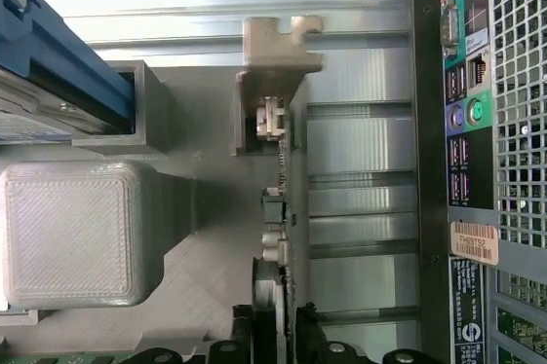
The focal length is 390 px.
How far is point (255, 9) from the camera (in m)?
0.215
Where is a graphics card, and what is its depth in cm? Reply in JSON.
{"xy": [276, 288], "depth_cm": 13.6}
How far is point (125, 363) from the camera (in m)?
0.093
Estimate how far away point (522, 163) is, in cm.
15.0
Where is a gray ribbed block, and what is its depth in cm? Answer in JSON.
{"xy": [75, 236], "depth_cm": 7.1}
